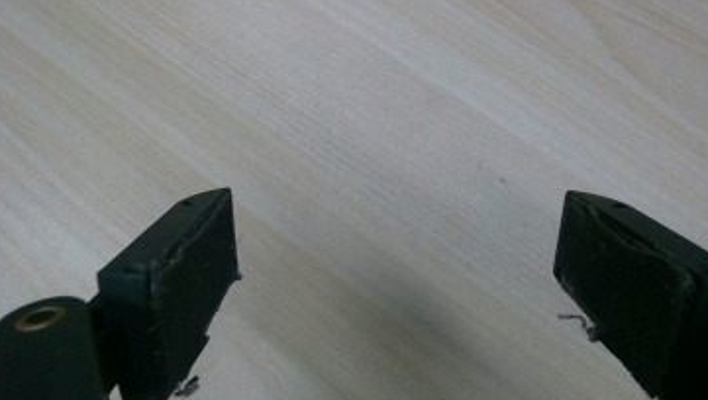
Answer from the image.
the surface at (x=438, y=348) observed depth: 0.141 metres
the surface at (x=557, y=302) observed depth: 0.144 metres
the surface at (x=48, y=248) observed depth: 0.149 metres
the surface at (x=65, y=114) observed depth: 0.161 metres
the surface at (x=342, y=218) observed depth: 0.152 metres
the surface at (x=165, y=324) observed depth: 0.068 metres
